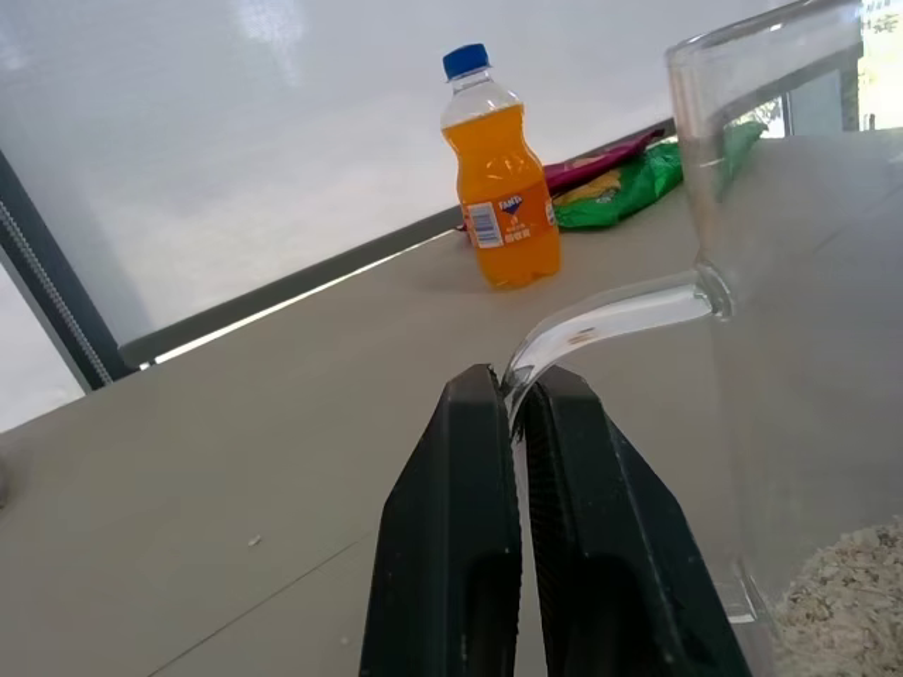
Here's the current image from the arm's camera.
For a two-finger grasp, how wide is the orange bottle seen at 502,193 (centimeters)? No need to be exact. 5 centimeters wide.
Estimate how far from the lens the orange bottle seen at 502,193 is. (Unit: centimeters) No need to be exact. Somewhere near 37 centimeters.
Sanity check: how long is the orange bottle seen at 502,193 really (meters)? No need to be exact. Maybe 0.16 meters.
